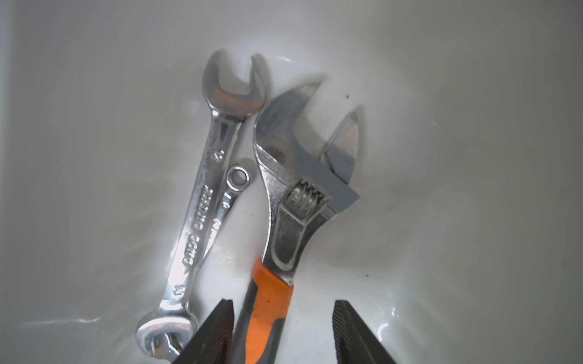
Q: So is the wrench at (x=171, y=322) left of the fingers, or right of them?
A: The answer is left.
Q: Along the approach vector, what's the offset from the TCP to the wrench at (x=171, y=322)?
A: About 1.4 cm.
